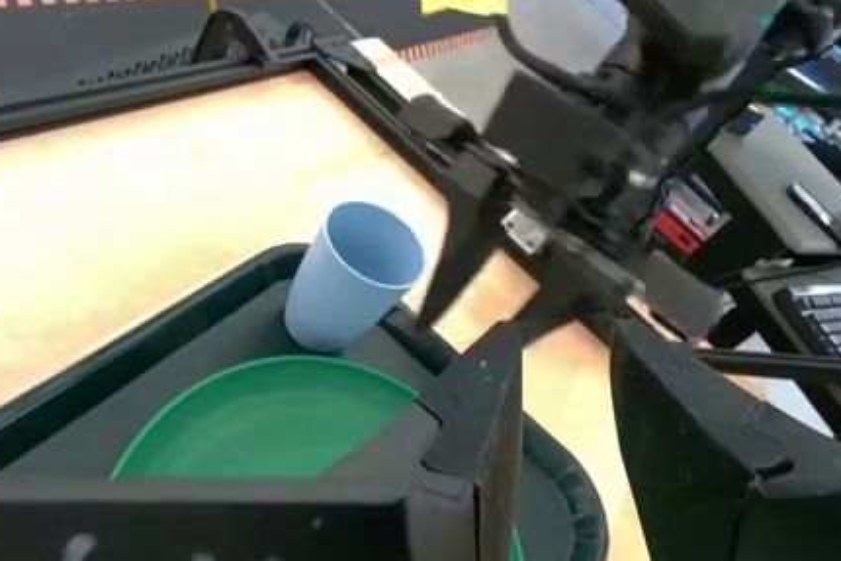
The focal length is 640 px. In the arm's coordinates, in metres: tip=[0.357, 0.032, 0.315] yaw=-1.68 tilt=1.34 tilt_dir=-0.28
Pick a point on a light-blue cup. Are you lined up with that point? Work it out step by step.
Light-blue cup: at (337, 319)
Spot straight below the gripper: below the image
Offset right in the image: about 0.024 m
Offset up in the image: about 0.246 m
Image right, in the arm's axes = (cos(yaw), sin(yaw)) = (cos(-1.68), sin(-1.68)) = (-0.109, -0.994)
Image up, in the arm's axes = (-sin(yaw), cos(yaw)) = (0.994, -0.109)
Move = offset right * image right + offset up * image up = 0.024 * (-0.109, -0.994) + 0.246 * (0.994, -0.109) = (0.242, -0.051) m
Target = tip + move = (0.357, 0.032) + (0.242, -0.051) = (0.599, -0.019) m
Length of the move = sqrt(0.242^2 + (-0.051)^2) = 0.247 m
Lined up (within 0.02 m)? 0.247 >= 0.02, so no
